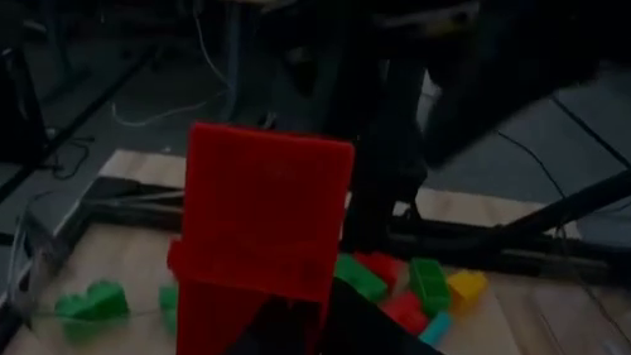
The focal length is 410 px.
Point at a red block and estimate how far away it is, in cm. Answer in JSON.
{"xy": [404, 307], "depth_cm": 43.5}
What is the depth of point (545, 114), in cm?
312.2
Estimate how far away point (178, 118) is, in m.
2.582
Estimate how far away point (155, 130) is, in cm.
242.9
